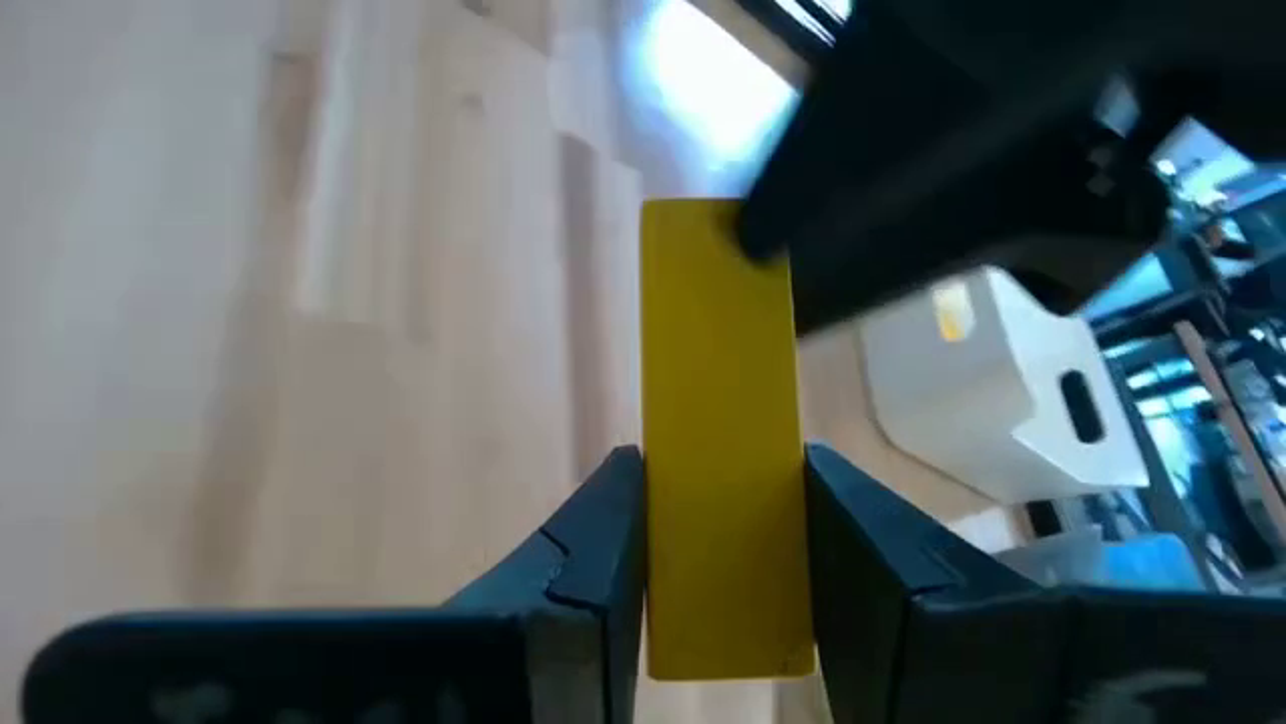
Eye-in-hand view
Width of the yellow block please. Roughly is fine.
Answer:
about 1 inch
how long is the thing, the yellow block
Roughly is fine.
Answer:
about 3 inches
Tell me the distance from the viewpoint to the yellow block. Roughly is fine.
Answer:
about 3 inches
